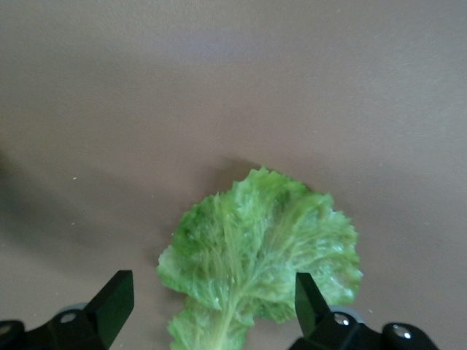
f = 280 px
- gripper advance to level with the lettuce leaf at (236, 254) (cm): 1.4
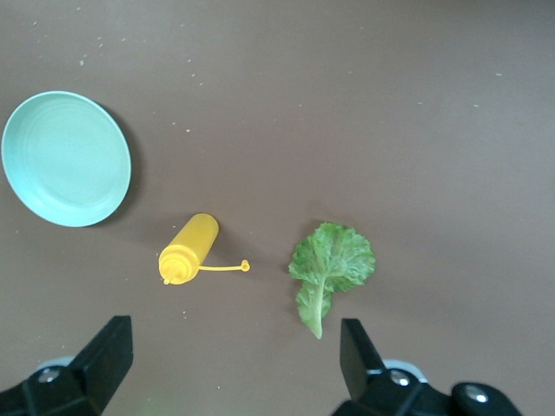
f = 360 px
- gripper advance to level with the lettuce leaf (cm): 35.2
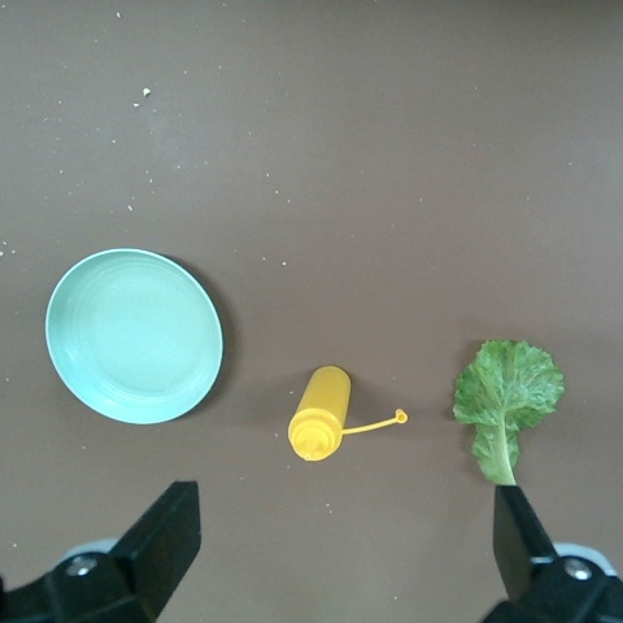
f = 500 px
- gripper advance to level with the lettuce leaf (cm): 38.6
